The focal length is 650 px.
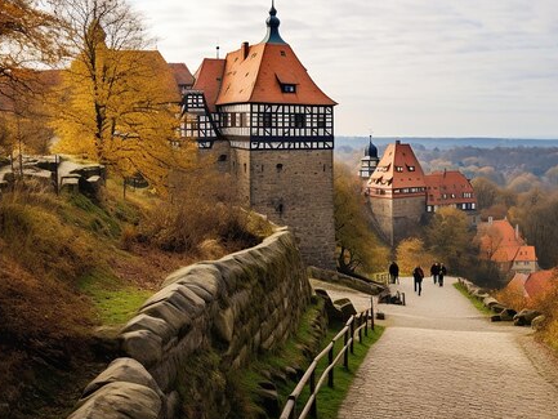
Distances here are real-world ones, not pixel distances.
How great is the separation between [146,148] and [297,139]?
14.8 m

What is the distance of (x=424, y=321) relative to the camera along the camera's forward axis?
69.9 feet

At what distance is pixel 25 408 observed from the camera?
4.72 m

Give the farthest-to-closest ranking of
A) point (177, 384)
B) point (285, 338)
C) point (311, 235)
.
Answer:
point (311, 235), point (285, 338), point (177, 384)

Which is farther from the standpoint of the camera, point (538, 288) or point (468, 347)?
point (538, 288)

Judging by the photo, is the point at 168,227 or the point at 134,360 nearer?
the point at 134,360

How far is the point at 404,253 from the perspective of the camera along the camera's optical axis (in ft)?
209

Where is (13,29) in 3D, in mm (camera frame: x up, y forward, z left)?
(3282, 11842, 4829)

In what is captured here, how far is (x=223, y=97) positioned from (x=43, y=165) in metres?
25.9

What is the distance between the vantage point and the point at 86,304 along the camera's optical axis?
7.19 meters

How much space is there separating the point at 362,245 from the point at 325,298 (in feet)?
93.8

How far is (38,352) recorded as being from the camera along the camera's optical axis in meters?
5.37

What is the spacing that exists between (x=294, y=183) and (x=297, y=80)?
6.10m

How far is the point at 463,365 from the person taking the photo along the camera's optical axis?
12640 millimetres

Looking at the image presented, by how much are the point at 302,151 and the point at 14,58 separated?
25.8 meters

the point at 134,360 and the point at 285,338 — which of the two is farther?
the point at 285,338

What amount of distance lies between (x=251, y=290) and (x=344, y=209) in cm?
3533

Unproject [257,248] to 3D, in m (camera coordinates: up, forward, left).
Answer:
(-0.61, 10.30, 0.35)

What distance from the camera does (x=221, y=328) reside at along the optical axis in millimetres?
7135

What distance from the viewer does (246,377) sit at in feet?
25.0

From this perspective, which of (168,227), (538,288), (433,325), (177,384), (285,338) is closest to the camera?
(177,384)

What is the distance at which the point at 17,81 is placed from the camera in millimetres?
12107

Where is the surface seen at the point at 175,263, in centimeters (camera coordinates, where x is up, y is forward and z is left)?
(-94, 1135, 179)
